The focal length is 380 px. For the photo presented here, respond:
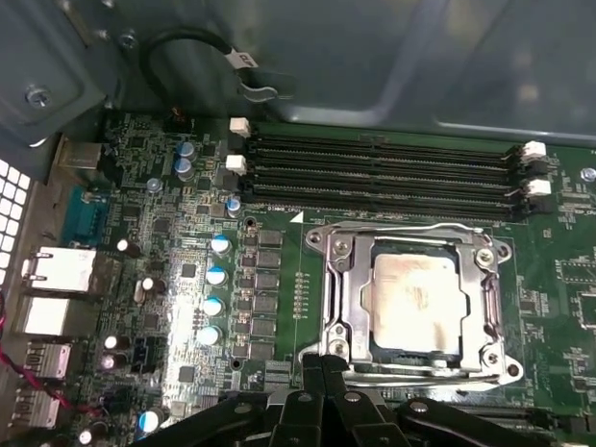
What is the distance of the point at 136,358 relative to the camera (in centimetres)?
15.9

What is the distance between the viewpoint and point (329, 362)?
0.475 feet

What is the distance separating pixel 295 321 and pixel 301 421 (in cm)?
7.8

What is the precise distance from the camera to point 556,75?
0.161m

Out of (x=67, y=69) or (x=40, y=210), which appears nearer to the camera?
(x=67, y=69)

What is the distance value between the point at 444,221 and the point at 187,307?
13.2cm

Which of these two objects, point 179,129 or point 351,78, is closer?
point 351,78

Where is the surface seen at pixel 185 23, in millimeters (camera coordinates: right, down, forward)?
(-44, -77, 147)

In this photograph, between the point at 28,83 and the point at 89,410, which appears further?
the point at 89,410

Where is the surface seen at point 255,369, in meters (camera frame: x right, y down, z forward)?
(-0.019, 0.065, 0.169)

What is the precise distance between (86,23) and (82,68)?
0.015 m

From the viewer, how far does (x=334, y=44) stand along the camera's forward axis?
0.156 metres

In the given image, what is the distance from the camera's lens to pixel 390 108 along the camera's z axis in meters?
0.191

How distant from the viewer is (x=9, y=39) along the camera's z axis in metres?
0.108

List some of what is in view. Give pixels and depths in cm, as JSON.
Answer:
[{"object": "cpu cover", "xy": [342, 299], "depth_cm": 17.4}, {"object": "motherboard", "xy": [291, 270], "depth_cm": 18.2}]

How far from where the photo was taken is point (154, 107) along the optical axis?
19.6cm

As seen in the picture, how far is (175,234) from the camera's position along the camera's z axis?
0.185 meters

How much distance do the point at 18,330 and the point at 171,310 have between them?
2.27 inches
